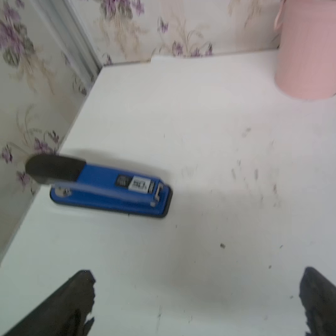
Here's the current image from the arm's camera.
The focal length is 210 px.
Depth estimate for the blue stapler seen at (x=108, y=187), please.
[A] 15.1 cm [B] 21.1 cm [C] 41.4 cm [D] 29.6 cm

[B]

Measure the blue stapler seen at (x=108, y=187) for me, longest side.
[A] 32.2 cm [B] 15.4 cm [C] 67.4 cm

[B]

